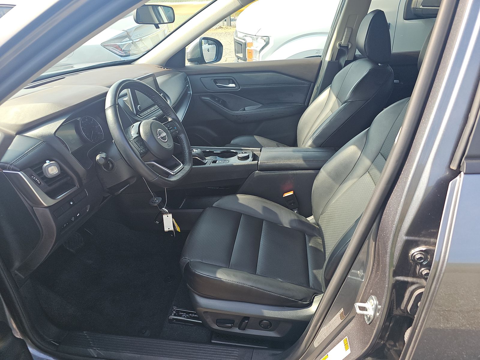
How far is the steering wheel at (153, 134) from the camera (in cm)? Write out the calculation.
Edges: (113, 84), (179, 182)
Physical span ≈ 38.2 cm
Span in pixels = √((179 - 113)² + (182 - 84)²) = 118 px
Focal length ≈ 320 px
Distance from the camera = focal length · physical span / span in pixels = 320 · 38.2 / 118 = 103.6 cm
